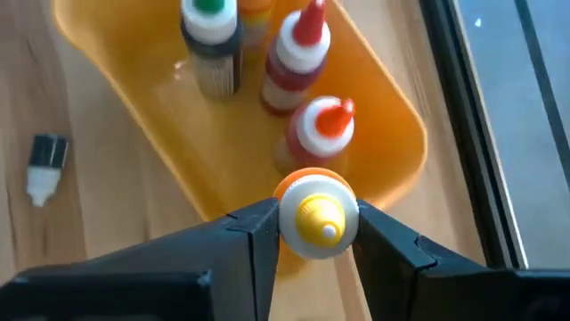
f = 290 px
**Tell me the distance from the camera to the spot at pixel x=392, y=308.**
70 millimeters

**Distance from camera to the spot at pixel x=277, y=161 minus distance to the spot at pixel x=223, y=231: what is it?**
155 millimeters

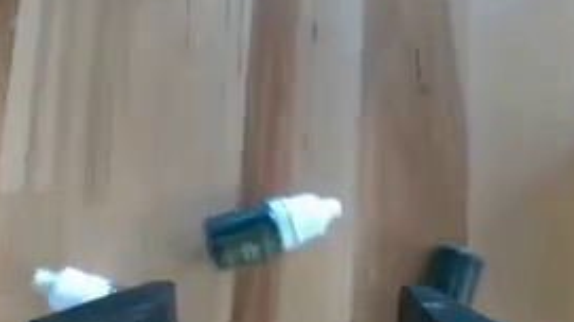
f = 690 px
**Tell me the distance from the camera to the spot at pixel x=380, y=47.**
274 millimeters

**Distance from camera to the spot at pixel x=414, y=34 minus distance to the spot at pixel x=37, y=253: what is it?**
43 millimeters

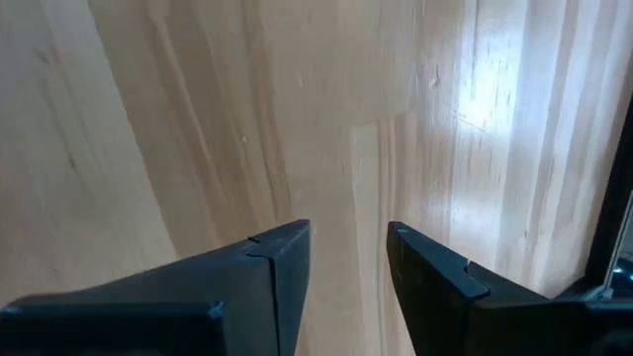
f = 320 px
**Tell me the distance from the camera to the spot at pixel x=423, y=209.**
216 millimeters

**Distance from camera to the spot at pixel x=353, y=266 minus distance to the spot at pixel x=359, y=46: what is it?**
45 millimeters

